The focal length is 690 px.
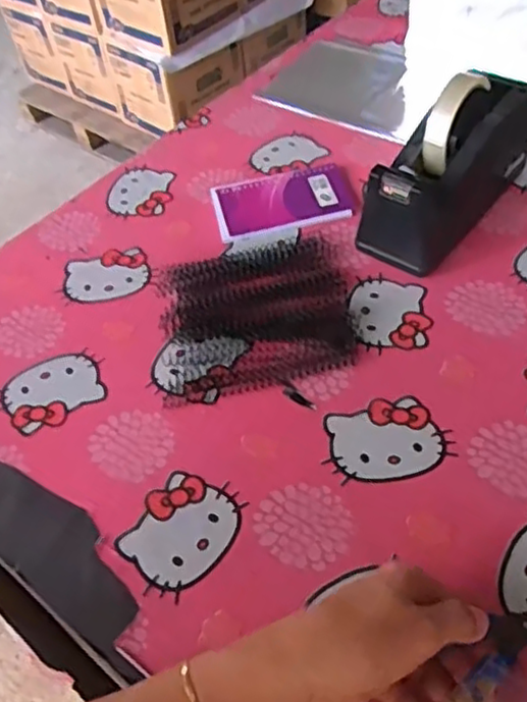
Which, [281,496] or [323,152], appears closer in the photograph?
[281,496]

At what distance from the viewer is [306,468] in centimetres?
50.8

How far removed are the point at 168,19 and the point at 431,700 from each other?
2.035 metres

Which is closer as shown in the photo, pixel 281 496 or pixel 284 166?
pixel 281 496

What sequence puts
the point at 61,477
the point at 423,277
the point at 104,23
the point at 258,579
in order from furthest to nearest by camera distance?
1. the point at 104,23
2. the point at 423,277
3. the point at 61,477
4. the point at 258,579

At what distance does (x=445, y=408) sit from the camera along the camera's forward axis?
0.529 metres

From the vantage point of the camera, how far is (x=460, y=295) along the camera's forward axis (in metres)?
0.605

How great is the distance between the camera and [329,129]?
2.671 ft

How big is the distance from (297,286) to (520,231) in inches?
8.75

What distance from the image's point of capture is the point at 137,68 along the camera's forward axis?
7.330 feet

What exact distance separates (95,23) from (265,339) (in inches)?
80.02

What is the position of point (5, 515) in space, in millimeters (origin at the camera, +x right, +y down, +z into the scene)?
(-187, 119, 502)

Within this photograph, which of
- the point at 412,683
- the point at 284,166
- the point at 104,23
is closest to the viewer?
the point at 412,683

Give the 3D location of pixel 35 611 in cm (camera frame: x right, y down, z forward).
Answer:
(-15.2, 17.4, 46.0)

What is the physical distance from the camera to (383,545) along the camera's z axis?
1.522ft

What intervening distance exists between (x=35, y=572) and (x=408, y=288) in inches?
15.06

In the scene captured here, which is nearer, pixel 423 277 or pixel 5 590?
pixel 5 590

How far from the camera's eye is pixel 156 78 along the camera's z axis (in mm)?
2168

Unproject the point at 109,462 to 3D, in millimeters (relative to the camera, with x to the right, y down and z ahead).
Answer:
(-117, 85, 527)

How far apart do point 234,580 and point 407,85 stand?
0.687 meters

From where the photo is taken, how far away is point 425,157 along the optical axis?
2.013 ft

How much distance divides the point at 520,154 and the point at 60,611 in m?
0.581

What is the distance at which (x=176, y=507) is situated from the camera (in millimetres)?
497
